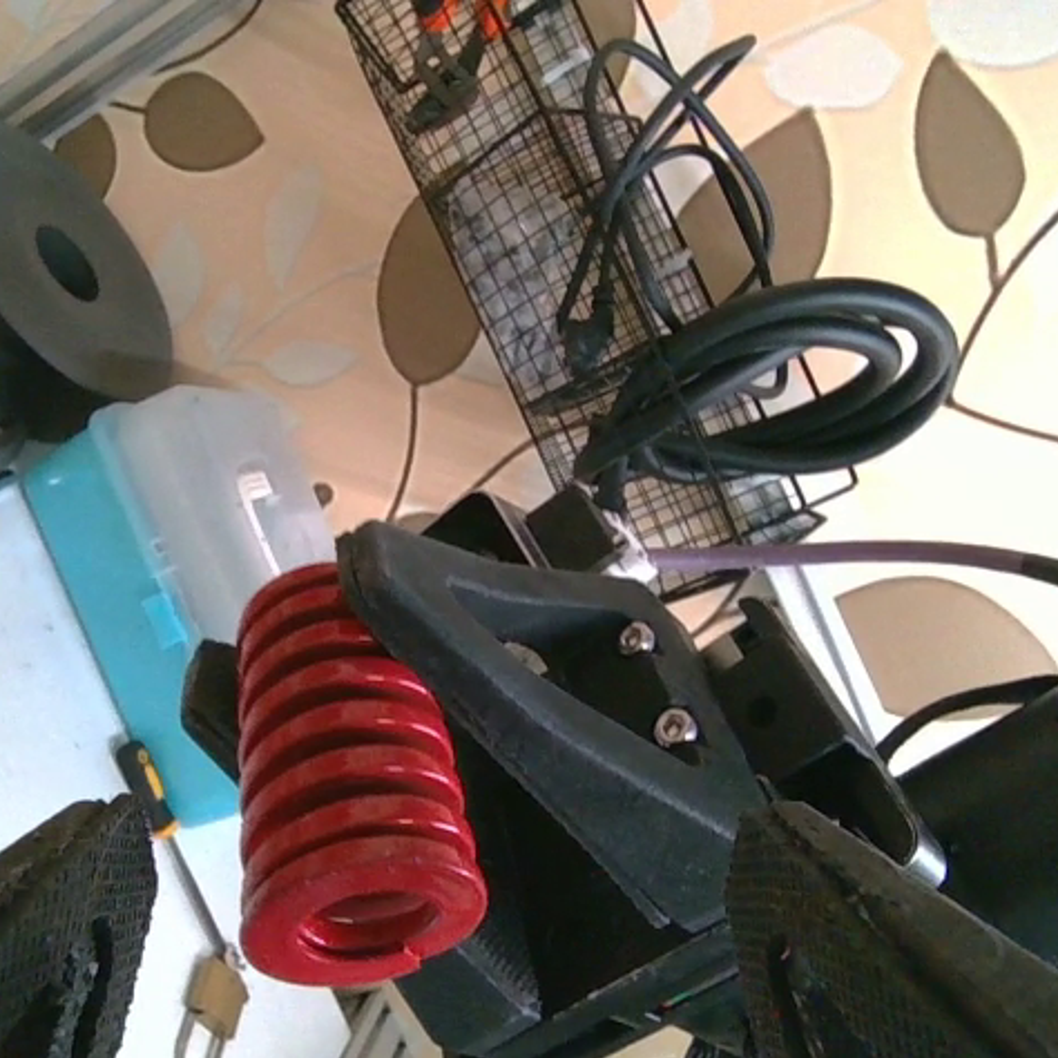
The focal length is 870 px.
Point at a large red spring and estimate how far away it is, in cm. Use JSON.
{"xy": [364, 882], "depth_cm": 10.1}
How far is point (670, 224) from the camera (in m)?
0.529
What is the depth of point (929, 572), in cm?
54.7
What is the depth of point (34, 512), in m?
0.535
